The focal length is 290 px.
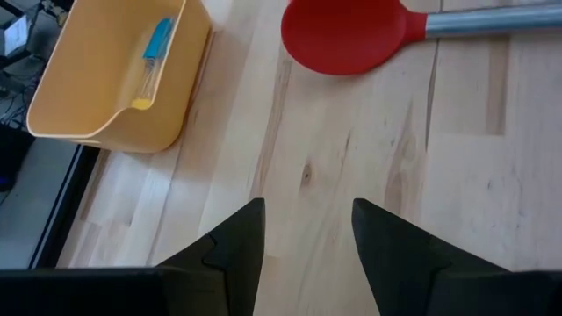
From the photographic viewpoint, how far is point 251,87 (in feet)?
0.913

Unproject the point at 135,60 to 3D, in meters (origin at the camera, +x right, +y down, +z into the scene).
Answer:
(-0.190, -0.129, 0.363)

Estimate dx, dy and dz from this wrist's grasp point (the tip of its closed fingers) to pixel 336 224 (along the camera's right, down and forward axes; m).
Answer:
(0.029, 0.027, 0.097)

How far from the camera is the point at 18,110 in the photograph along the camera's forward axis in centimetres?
226.3

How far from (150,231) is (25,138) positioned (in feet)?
8.486

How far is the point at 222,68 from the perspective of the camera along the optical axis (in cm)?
30.3

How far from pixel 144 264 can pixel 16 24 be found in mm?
3500

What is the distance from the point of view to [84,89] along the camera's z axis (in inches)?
12.68

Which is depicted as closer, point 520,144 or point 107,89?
point 520,144

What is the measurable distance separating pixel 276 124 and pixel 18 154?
2.689m

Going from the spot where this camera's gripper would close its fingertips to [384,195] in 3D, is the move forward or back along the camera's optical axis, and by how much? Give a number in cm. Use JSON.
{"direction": "forward", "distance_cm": 9.0}

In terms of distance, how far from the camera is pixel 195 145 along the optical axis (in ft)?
0.939

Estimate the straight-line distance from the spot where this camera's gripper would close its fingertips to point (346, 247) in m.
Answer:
0.105

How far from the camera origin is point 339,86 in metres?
0.239

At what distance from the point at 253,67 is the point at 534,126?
0.228 m

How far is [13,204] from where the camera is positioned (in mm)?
2014

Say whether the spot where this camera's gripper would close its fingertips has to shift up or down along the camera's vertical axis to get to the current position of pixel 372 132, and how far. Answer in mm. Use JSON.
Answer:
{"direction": "up", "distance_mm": 41}

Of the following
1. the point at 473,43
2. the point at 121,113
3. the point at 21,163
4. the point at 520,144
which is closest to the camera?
the point at 520,144

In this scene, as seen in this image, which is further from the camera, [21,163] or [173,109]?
[21,163]

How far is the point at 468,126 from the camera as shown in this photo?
19.0 cm

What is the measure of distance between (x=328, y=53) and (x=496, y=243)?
17.2 cm

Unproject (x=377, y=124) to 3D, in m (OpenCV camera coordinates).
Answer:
(0.071, -0.028, 0.216)

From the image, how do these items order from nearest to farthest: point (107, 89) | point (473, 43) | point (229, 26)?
point (473, 43)
point (229, 26)
point (107, 89)

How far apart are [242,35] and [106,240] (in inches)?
10.31

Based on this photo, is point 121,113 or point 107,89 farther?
point 107,89

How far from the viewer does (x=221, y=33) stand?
0.320m

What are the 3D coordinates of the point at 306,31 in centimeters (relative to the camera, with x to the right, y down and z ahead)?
(1.8, -10.1, 22.2)
